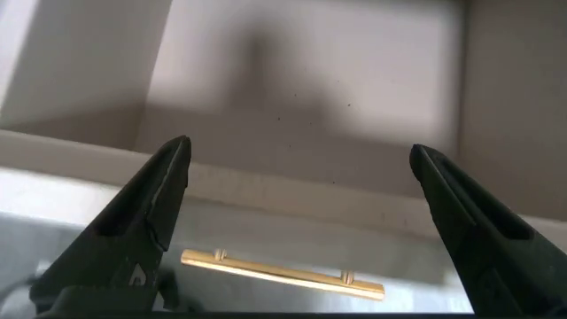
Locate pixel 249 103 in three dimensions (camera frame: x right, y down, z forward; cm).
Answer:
(-3.4, -5.9, 30.9)

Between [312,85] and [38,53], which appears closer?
[38,53]

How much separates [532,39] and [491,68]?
0.138ft

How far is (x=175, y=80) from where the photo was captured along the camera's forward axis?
305mm

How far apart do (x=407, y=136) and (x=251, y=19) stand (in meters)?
0.215

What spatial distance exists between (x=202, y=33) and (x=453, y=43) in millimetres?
281

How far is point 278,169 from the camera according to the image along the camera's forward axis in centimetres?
29.5

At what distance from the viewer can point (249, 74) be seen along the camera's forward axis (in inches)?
12.37

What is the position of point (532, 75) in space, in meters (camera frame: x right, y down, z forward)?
(0.195, -0.064, 0.223)

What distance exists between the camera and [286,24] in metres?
0.327

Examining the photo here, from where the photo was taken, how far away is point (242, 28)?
323 millimetres

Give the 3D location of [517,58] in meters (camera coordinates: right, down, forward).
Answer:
(0.198, -0.084, 0.241)

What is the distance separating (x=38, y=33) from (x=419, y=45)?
34.2 cm

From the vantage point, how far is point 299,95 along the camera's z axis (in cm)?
31.3

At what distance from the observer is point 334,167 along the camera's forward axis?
29.9 cm

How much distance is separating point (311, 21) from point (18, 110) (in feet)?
0.913

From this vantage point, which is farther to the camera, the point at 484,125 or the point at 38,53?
the point at 484,125

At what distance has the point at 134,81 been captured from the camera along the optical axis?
0.267 m

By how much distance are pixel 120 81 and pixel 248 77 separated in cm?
12.4

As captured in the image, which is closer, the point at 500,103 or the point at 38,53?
the point at 38,53

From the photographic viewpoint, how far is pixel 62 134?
19.6 cm
